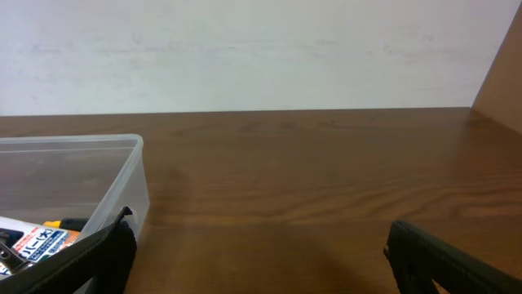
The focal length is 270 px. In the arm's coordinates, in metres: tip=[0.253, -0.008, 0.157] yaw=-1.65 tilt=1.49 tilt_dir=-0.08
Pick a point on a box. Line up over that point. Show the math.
Box: at (37, 243)
Where the gripper would land: below the image
Error right in the image: about -0.214 m
Error up in the image: about 0.105 m
Image right, in the arm's axes = (cos(yaw), sin(yaw)) = (cos(-1.65), sin(-1.65)) = (-0.079, -0.997)
Image up, in the arm's axes = (-sin(yaw), cos(yaw)) = (0.997, -0.079)
Move = error right * image right + error up * image up = -0.214 * (-0.079, -0.997) + 0.105 * (0.997, -0.079) = (0.122, 0.205) m
Goal = tip + move = (0.253, -0.008) + (0.122, 0.205) = (0.375, 0.197) m
Length of the move = sqrt(0.122^2 + 0.205^2) = 0.239 m
Lined up before the move (within 0.02 m)? 0.239 >= 0.02, so no
